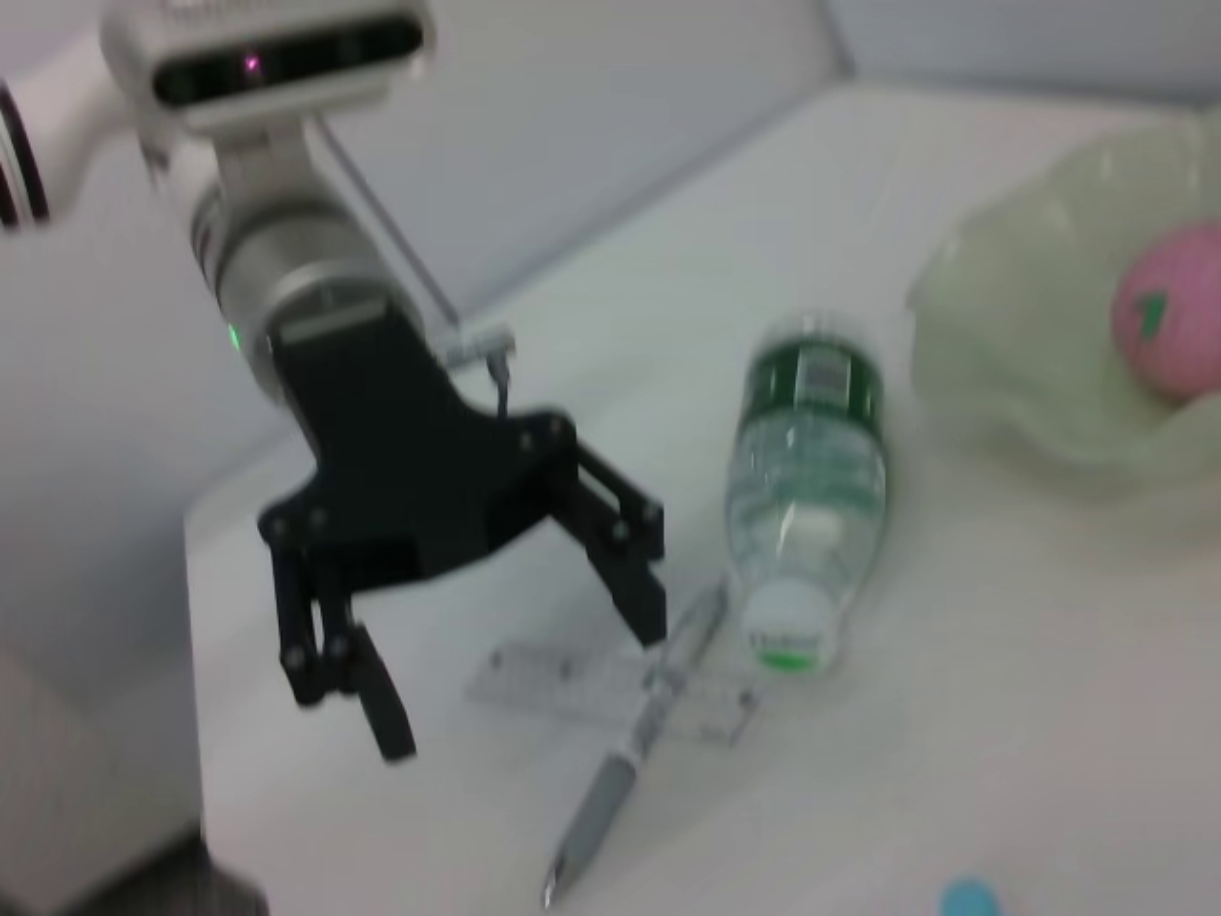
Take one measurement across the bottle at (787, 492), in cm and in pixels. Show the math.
Actual size ≈ 5.9 cm
Edge pixels: (727, 492), (886, 492)
Size in the image = 886 − 727 = 159 px
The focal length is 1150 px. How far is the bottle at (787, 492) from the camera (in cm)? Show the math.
Distance from the camera = focal length × actual size / size in the image = 1150 × 5.9 / 159 = 42.7 cm
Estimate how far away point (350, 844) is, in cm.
45.9
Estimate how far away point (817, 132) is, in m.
0.83
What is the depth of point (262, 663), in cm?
60.5
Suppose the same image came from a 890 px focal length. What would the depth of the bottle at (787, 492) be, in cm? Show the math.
Distance from the camera = focal length × actual size / size in the image = 890 × 5.9 / 159 = 33.0 cm
